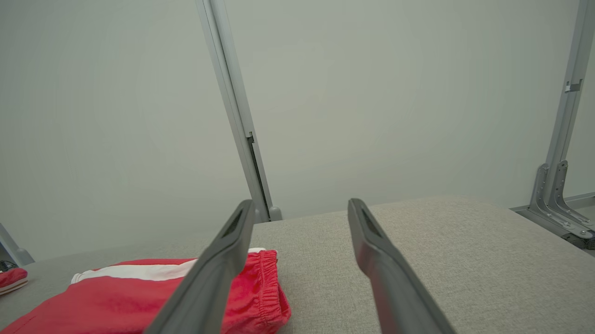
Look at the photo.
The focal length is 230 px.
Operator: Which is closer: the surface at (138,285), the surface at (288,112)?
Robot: the surface at (138,285)
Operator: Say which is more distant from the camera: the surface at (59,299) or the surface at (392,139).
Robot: the surface at (392,139)
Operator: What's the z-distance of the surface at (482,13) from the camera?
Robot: 572 mm
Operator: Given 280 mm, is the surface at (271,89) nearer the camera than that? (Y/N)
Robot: N
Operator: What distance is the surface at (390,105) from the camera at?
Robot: 659 mm
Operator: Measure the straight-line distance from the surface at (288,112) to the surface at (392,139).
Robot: 325 mm
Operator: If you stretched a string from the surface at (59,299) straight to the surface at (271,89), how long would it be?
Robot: 599 mm
